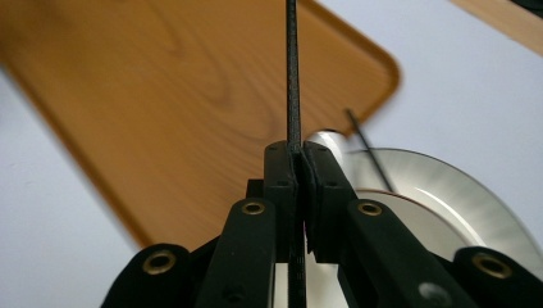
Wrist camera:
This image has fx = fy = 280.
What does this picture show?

A black gripper holds a thin dark object upright above a white surface with a brown wood-grained tray and a pale round dish.

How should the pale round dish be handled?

Grip it gently by the rim and keep it level, since it could chip or break if dropped.

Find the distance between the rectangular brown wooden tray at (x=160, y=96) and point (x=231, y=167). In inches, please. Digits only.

3.6

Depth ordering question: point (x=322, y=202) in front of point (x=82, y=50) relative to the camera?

Yes

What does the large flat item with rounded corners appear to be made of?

Wood or wood-look material

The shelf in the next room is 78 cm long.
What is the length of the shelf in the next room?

The shelf in the next room is 78 cm long.

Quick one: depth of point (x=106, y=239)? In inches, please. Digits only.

7.7

